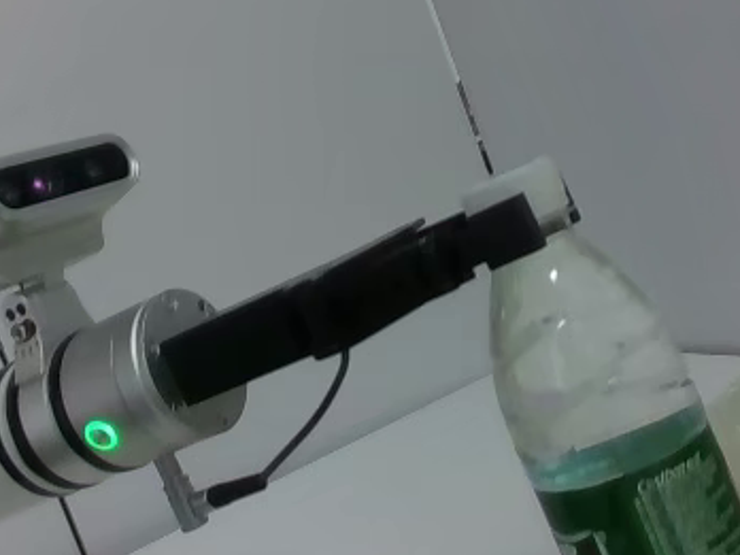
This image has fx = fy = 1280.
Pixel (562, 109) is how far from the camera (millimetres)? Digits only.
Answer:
908
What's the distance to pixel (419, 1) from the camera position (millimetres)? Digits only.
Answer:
1008
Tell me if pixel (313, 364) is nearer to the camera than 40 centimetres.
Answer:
No
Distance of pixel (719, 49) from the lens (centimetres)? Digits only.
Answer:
75.2
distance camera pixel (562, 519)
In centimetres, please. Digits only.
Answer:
41.4
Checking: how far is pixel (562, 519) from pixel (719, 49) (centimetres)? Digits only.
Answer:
42.3
